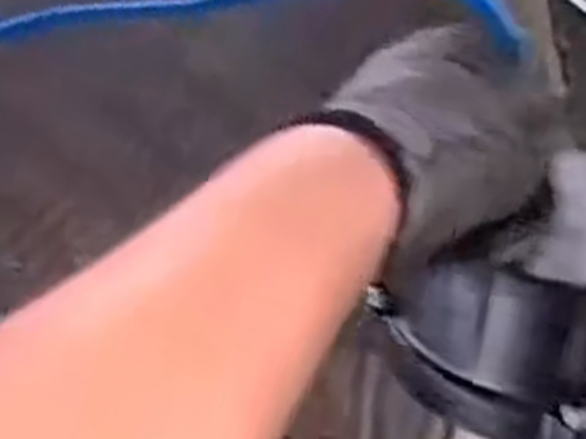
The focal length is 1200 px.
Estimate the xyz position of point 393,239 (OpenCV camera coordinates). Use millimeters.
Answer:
(31, 6, 367)

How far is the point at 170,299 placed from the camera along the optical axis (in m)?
0.288

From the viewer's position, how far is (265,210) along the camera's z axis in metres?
0.327

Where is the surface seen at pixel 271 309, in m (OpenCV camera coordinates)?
(-0.006, 0.024, 0.322)

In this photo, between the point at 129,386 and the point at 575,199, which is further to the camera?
the point at 575,199

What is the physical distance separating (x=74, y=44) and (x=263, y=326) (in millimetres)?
540

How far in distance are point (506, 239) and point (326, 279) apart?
100mm

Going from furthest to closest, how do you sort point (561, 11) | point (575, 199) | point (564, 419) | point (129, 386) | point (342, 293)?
point (561, 11), point (575, 199), point (564, 419), point (342, 293), point (129, 386)

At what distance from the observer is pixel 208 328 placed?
295 millimetres

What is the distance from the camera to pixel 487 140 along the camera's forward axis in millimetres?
391

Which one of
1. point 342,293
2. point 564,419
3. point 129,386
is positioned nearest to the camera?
point 129,386

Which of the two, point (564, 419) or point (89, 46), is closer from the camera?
point (564, 419)

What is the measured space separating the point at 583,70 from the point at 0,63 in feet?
1.259

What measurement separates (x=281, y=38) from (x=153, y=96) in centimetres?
9.8

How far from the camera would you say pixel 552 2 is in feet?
2.619

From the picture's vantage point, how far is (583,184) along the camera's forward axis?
45.3cm

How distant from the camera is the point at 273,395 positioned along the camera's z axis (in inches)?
12.70

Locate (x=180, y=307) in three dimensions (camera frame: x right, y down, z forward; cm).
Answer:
(-2.7, 2.1, 28.9)

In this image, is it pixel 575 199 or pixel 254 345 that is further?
pixel 575 199

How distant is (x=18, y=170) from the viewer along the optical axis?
81.8 cm

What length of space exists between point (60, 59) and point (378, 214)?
504 mm

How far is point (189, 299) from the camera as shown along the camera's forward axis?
29.2 centimetres

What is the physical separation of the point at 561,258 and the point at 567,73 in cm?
38.2
